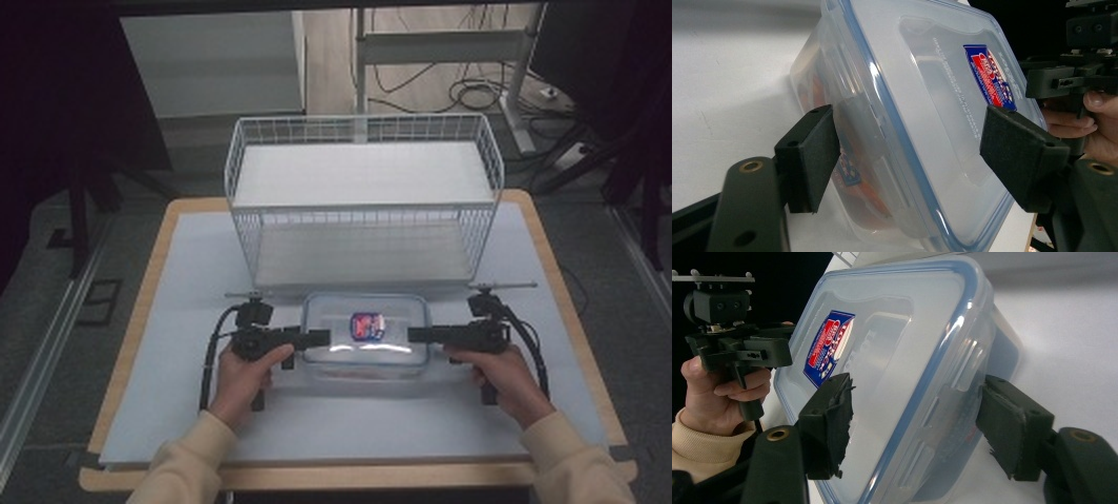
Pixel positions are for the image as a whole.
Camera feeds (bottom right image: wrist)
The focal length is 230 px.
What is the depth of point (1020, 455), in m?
0.069
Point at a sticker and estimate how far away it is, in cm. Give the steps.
Pixel: (829, 346)
Opposite edges: (810, 380), (845, 312)
Size in pixels = √((845 - 810)² + (380 - 312)²) = 76 px
Physical size ≈ 5.3 cm
Depth = focal length · physical size / size in pixels = 230 · 5.3 / 76 = 16.0 cm
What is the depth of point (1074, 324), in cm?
12.2
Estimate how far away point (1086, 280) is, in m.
0.124
